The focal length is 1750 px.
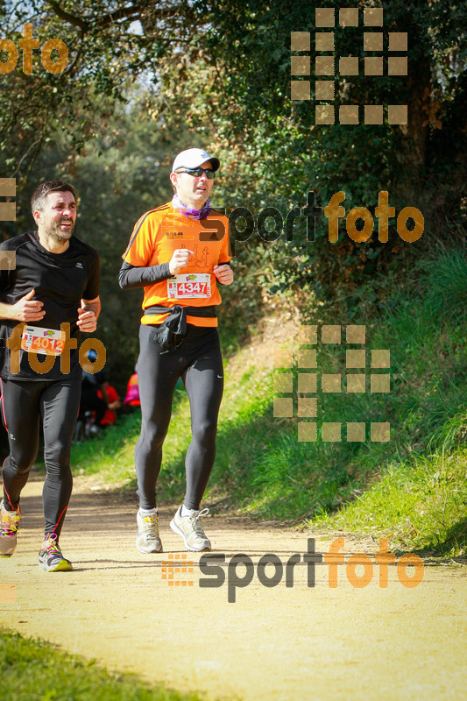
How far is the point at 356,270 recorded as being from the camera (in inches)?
786

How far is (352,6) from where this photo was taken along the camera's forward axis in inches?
688

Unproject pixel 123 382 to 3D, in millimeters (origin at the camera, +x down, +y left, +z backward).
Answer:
(921, 3180, -50375)

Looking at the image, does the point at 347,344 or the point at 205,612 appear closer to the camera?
the point at 205,612

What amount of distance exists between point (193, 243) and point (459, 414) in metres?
3.49

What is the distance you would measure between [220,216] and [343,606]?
3.82 meters

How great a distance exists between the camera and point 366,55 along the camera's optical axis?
17.7 m

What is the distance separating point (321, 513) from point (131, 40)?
9390mm

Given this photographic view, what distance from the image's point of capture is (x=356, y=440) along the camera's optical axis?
616 inches

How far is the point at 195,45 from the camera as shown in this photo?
68.7 feet

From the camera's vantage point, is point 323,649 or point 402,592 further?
point 402,592

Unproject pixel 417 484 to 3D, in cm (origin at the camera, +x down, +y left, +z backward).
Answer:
(100, -137, -1305)

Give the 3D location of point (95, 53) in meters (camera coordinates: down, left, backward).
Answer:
(-3.72, 1.73, -21.95)

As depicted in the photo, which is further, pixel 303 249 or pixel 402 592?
pixel 303 249

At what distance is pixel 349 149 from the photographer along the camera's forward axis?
744 inches

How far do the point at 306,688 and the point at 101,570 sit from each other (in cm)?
444

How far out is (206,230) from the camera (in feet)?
36.8

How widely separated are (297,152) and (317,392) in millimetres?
3055

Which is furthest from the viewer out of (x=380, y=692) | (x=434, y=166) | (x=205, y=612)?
(x=434, y=166)

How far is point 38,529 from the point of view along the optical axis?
1540 centimetres

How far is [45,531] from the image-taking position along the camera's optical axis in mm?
10297

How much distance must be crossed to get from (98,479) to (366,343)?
881 centimetres

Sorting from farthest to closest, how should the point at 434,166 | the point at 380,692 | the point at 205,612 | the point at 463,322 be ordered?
the point at 434,166 > the point at 463,322 > the point at 205,612 > the point at 380,692
